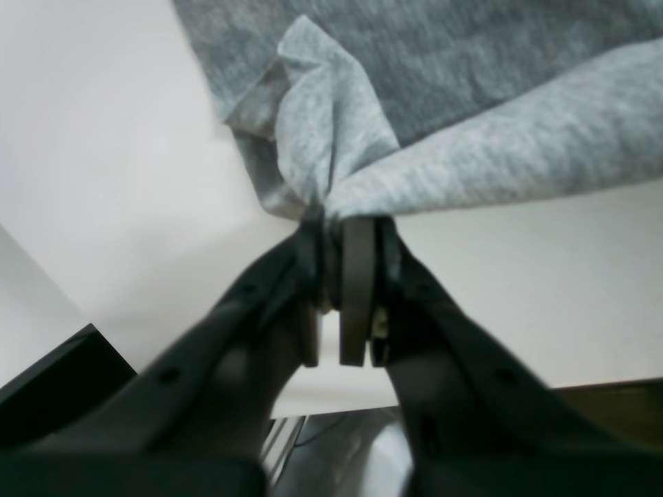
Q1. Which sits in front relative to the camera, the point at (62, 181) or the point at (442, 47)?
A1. the point at (442, 47)

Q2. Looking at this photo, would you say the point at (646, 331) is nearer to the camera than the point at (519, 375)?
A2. no

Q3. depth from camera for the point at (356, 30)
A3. around 6 inches

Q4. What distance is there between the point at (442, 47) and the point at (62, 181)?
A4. around 11 inches

